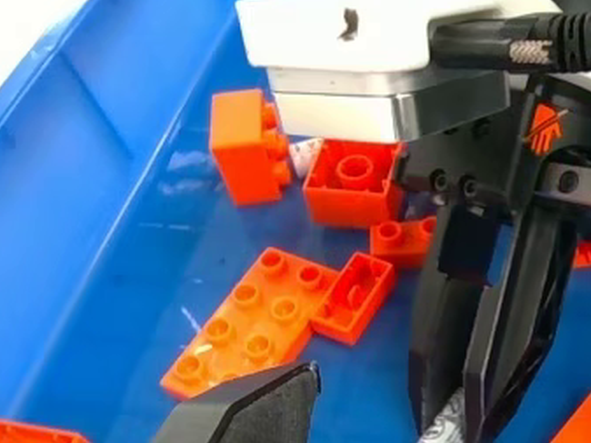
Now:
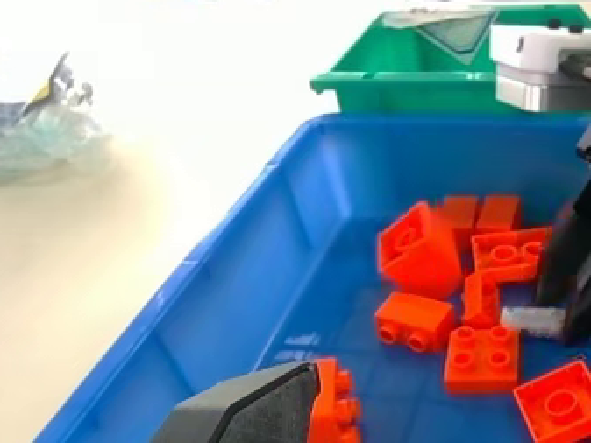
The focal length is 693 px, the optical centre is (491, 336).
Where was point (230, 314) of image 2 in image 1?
[145, 51]
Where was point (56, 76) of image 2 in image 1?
out of view
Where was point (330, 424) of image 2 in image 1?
[258, 155]
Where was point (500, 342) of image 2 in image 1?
hidden
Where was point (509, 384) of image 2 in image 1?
hidden
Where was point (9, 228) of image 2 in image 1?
out of view
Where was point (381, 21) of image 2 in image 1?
out of view
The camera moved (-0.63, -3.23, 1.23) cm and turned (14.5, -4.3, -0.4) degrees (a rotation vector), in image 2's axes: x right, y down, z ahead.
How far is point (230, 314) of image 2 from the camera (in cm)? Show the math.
Match in image 1: (145, 51)
Lens distortion: too large to triangulate
Estimated depth ≈ 28.1 cm
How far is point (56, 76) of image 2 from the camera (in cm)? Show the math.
Match in image 1: out of view, so can't triangulate
Estimated depth ≈ 46.6 cm
